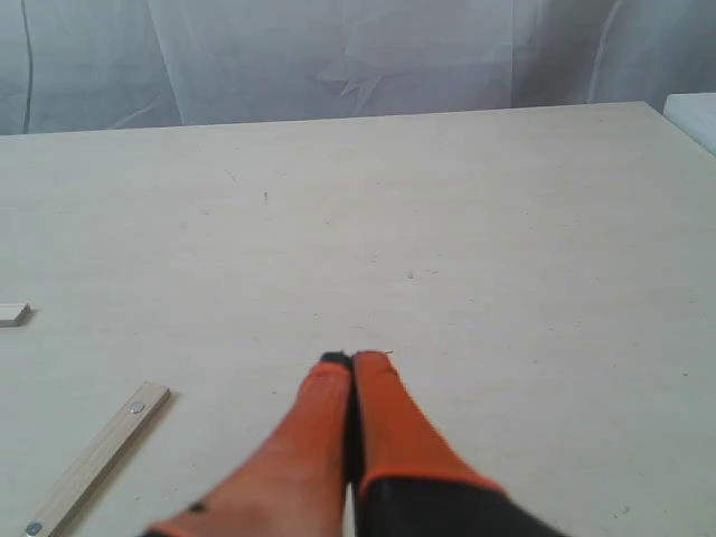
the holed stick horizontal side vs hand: left
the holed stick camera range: 0.303 meters
